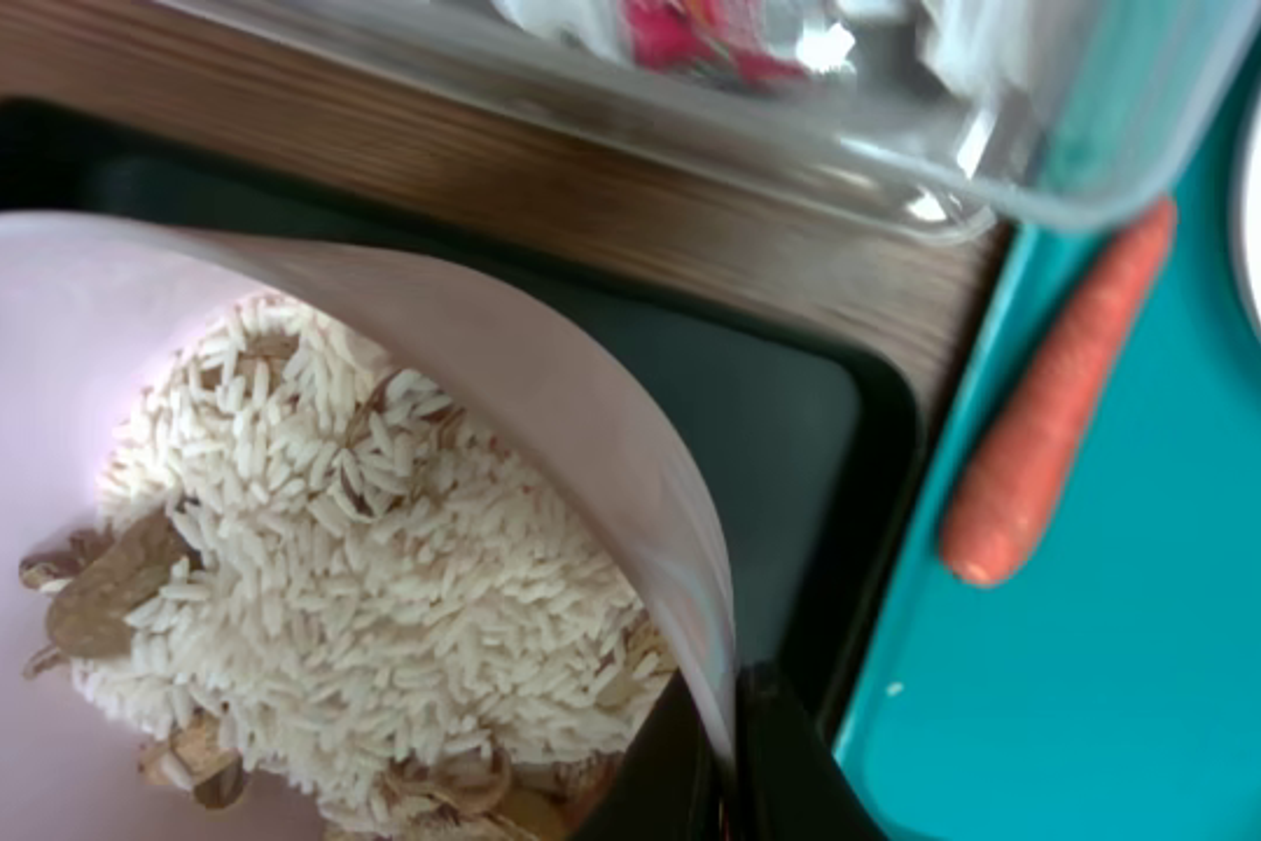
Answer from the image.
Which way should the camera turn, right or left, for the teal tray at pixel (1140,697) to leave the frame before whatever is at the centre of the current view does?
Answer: left
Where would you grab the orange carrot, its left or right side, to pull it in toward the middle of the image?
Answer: left
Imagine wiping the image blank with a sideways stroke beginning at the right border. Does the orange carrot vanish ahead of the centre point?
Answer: yes
